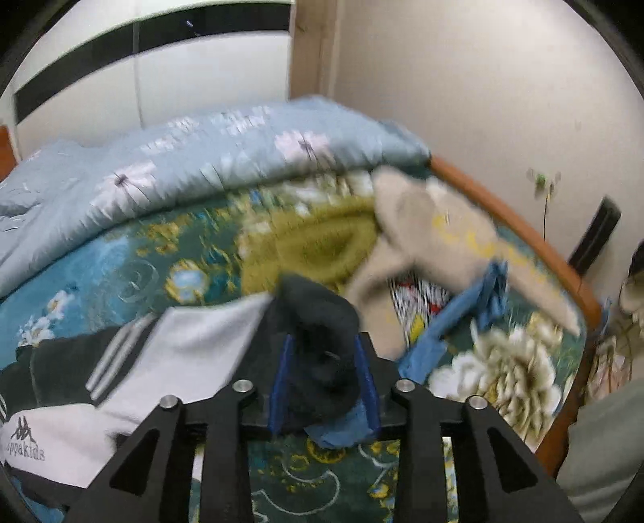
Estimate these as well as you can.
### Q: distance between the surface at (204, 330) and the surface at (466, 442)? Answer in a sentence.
The surface at (466, 442) lies at a distance from the surface at (204, 330) of about 11.1 inches.

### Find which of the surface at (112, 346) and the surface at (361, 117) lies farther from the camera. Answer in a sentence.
Of the surface at (112, 346) and the surface at (361, 117), the one with the larger depth is the surface at (361, 117).

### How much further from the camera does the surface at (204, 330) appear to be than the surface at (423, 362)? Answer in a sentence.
Measured from the camera, the surface at (204, 330) sits behind the surface at (423, 362) by 1.4 inches.

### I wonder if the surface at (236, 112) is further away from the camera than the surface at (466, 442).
yep

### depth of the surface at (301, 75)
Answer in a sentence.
The range from the camera to the surface at (301, 75) is 91.5 inches.

